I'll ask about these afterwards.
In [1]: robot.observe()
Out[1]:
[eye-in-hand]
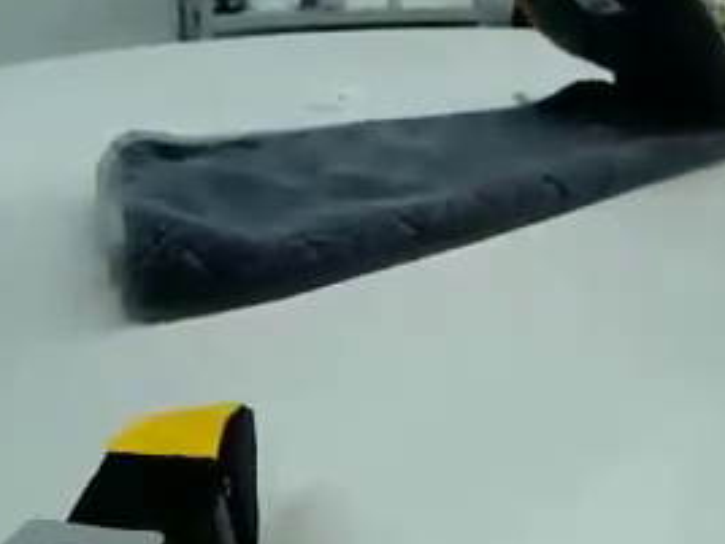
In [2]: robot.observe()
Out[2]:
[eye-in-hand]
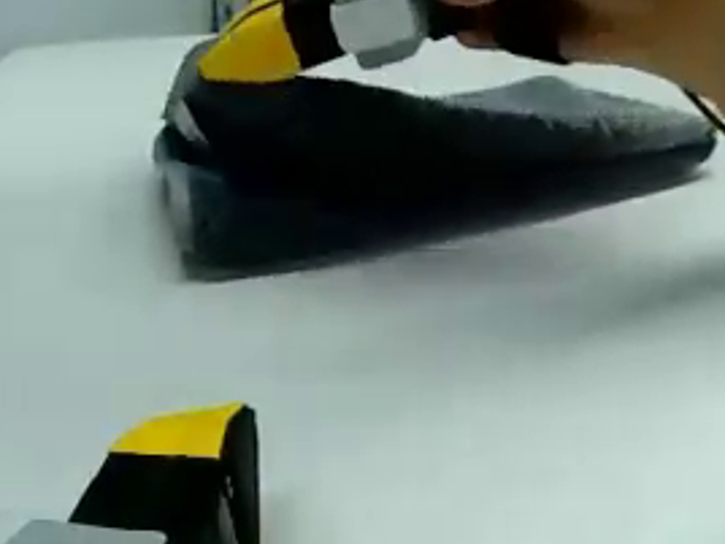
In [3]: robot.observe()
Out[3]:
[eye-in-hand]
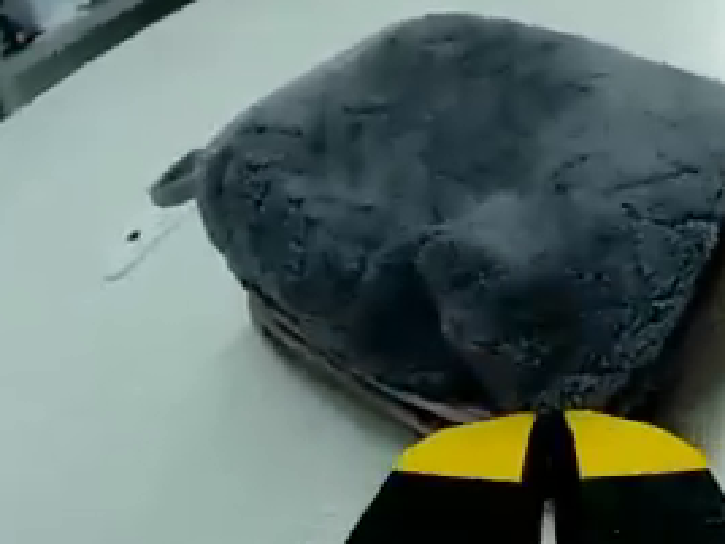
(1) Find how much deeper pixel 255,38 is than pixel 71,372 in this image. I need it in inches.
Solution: 12.8
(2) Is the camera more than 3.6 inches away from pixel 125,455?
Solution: yes
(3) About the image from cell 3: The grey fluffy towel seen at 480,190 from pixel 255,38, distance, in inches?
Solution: 20.2
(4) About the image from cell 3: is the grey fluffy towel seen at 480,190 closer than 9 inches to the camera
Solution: yes
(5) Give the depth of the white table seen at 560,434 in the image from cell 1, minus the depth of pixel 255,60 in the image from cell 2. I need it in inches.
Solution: -3.0
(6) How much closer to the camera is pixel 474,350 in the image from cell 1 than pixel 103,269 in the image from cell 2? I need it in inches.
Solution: 1.8
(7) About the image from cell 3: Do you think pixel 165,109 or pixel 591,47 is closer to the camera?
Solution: pixel 591,47
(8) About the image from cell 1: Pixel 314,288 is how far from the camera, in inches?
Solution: 9.4
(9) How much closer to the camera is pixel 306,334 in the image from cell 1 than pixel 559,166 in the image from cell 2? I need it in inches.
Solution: 3.6
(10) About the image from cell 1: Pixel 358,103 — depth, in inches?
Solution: 20.6
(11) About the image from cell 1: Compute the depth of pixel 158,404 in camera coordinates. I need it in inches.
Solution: 6.9
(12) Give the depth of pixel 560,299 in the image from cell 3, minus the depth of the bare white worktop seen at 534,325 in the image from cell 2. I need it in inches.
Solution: -2.9
